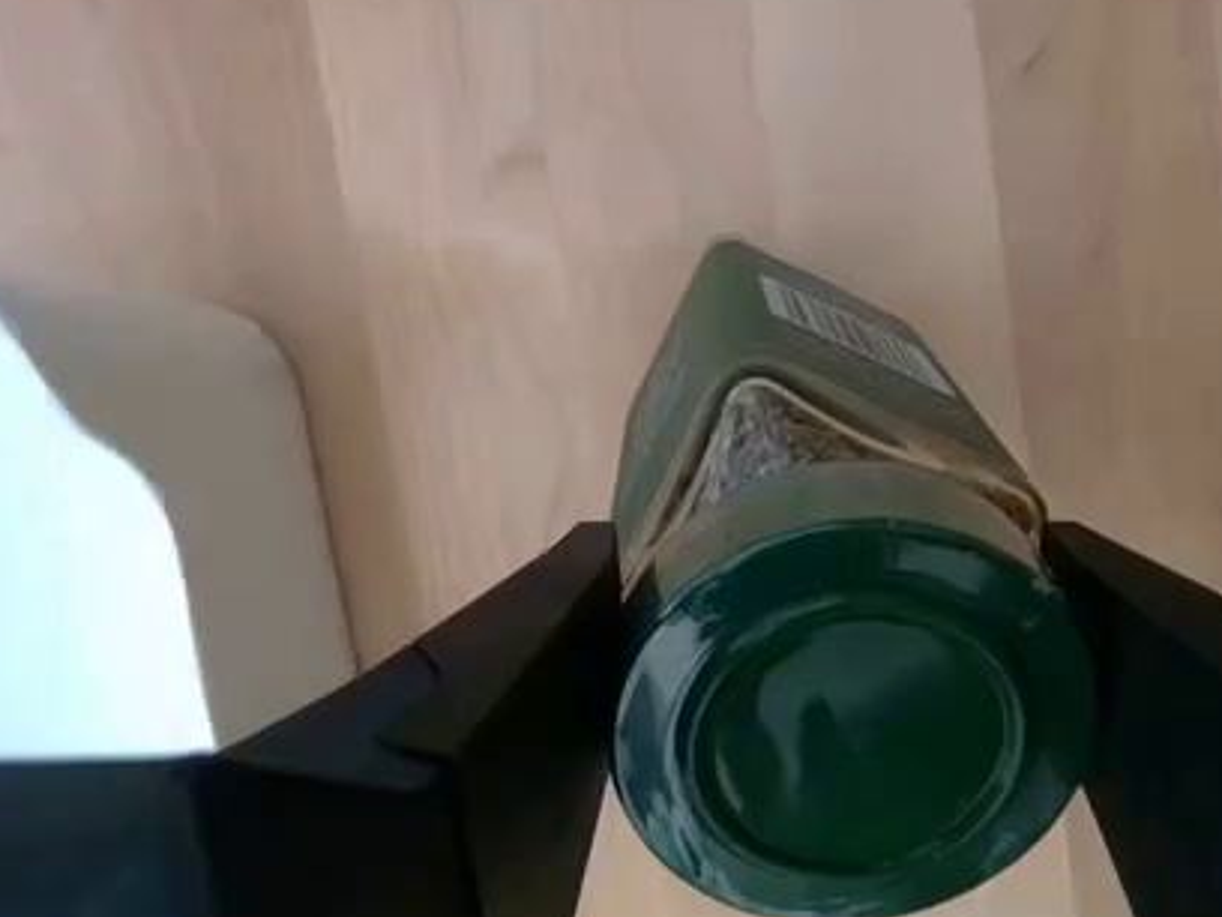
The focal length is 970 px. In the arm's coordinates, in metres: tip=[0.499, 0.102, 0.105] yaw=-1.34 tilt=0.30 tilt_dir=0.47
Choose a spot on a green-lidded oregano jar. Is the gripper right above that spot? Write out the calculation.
Green-lidded oregano jar: pixel (846, 621)
Going straight down, the gripper lands at: (837, 578)
Gap right in the image ≈ 0.001 m
Gap up in the image ≈ 0.003 m
Image right, in the arm's axes = (cos(yaw), sin(yaw)) = (cos(-1.34), sin(-1.34)) = (0.229, -0.973)
Image up, in the arm's axes = (-sin(yaw), cos(yaw)) = (0.973, 0.229)
Move = gap right × image right + gap up × image up = 0.001 × (0.229, -0.973) + 0.003 × (0.973, 0.229) = (0.003, 0.000) m
New position = tip + move = (0.499, 0.102) + (0.003, 0.000) = (0.502, 0.102) m
Distance to move = √(0.003² + 0.000²) = 0.003 m
Lined up (within 0.02 m)? 0.003 < 0.02, so yes
